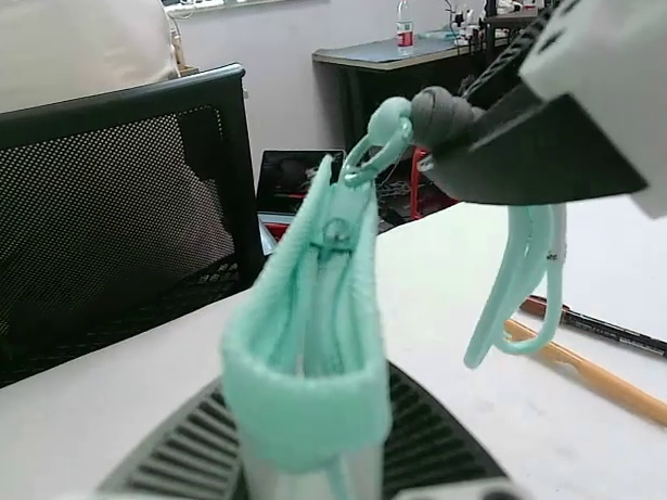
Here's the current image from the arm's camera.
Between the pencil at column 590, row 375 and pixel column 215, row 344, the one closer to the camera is the pencil at column 590, row 375.
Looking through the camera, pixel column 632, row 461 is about 26.2 cm away.
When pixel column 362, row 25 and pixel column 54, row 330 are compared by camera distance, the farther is pixel column 362, row 25.
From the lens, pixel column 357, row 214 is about 11.0 cm away.
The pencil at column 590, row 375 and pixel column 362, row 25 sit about 243.7 cm from each other.
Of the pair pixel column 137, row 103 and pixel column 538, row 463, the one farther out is pixel column 137, row 103.
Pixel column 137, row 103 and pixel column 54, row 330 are 29.8 cm apart.
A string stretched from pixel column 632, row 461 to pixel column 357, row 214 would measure 24.9 cm.
